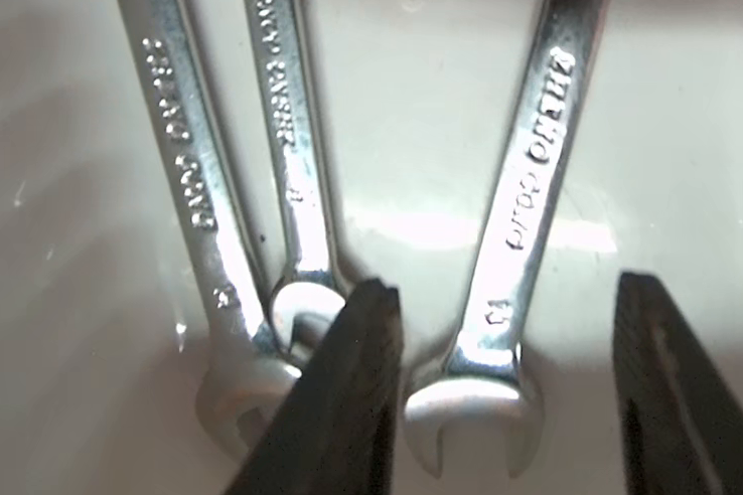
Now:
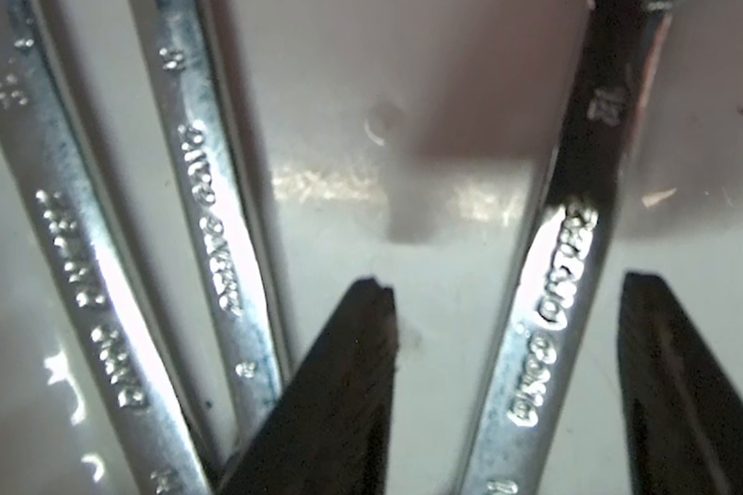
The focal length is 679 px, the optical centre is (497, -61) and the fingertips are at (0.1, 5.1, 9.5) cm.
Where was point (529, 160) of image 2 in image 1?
[523, 19]
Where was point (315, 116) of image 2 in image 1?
out of view
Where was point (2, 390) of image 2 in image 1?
[105, 205]
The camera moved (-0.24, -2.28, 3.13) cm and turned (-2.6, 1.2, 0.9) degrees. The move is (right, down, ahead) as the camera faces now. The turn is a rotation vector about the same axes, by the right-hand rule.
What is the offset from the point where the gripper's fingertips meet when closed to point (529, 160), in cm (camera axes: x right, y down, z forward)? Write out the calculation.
Same point in image 1: (523, 19)
Lens distortion: small
Without the rotation = (523, 19) rotated by (2.6, -1.2, -0.9) degrees = (510, -12)
Disparity in y = -12 - 160 = -172 px
Pixels from centre = -12 - (-61) = 49 px
Depth = (focal length × move down - pixels from centre × move ahead) / disparity = (679 × (-2.28) - 49 × 3.13) / (-172) = (-1548.12 - 153.37) / (-172) = -1701.49 / (-172) = 9.9 cm
Right of the camera ≈ 0.5 cm
Down from the camera ≈ 3.0 cm
Offset = (right, down, depth) - fingertips = (0.5, 3.0, 9.9) - (0.1, 5.1, 9.5) = (0.4, -2.1, 0.4) cm
Is that point where the fingertips would close? maybe
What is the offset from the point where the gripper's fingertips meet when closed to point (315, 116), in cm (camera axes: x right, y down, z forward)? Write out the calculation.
Same point in image 1: out of view, so can't triangulate
Depth by eye ≈ 10.5 cm
Right of the camera = (x - centre x) × depth / focal length = (315 - 497) × 10.5 / 679 = -2.8 cm
Down from the camera = (y - centre y) × depth / focal length = (116 - (-61)) × 10.5 / 679 = 2.7 cm
Offset = (right, down, depth) - fingertips = (-2.8, 2.7, 10.5) - (0.1, 5.1, 9.5) = (-2.9, -2.4, 1.0) cm
Is that point where the fingertips would close? no
